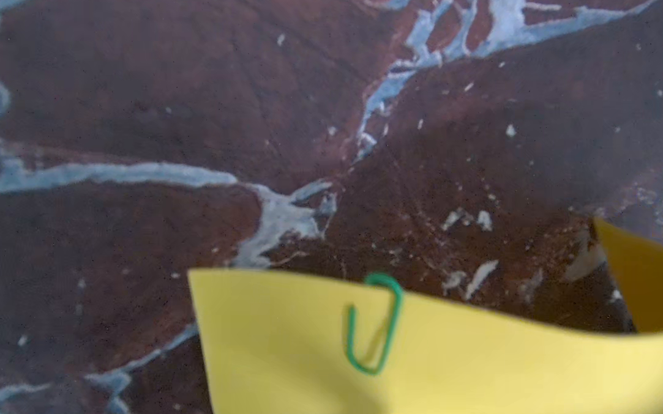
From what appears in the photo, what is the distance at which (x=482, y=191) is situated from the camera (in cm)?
10.7

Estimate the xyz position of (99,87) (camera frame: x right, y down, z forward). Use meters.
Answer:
(-0.043, -0.020, 0.075)

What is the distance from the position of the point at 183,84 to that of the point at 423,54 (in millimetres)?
53

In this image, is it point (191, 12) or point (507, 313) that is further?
point (507, 313)

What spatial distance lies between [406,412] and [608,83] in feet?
0.32

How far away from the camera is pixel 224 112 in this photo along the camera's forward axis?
0.272 feet

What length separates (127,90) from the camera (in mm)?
76

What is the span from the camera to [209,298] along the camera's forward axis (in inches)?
3.41

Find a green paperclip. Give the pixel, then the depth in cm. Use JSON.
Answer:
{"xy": [376, 325], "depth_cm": 9.8}

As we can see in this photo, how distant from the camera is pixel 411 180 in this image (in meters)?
0.10

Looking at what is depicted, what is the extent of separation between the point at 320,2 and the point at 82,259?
6.8 centimetres

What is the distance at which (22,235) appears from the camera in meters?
0.07

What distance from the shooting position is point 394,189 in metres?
0.10

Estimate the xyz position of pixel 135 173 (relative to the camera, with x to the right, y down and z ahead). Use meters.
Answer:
(-0.038, -0.006, 0.079)

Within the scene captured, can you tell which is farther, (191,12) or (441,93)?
(441,93)

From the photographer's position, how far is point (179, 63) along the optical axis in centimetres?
7.9

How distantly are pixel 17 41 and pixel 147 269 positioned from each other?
44mm
